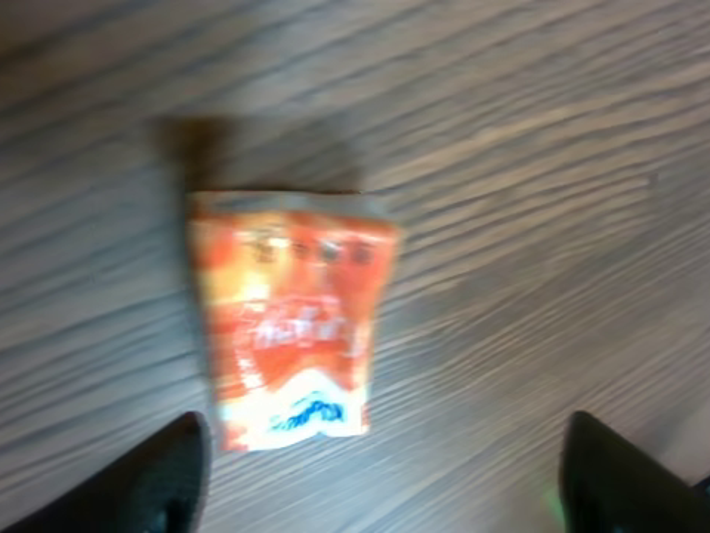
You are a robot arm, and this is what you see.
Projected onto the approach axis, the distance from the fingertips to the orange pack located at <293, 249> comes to 0.037m.
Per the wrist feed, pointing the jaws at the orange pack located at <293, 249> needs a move up.
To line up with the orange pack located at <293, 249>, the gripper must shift left.
